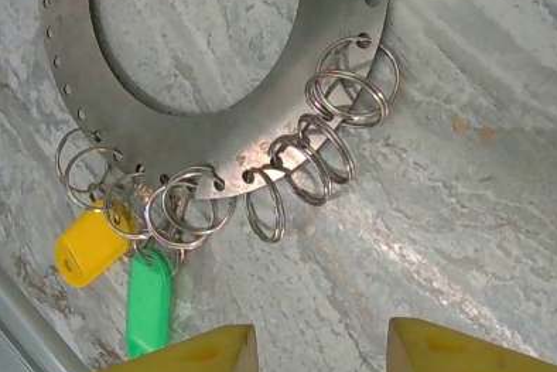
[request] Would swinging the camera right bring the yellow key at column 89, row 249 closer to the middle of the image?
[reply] No
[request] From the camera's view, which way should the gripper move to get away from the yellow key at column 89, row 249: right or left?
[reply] Right
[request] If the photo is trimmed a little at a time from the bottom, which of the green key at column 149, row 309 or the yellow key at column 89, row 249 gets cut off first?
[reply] The green key
